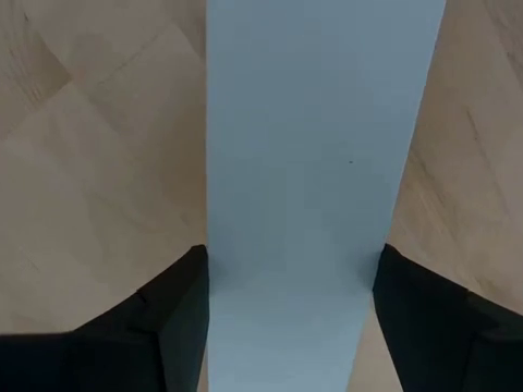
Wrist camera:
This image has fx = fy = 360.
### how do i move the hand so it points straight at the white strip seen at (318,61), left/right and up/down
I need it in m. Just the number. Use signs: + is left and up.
[-0.004, 0.056]

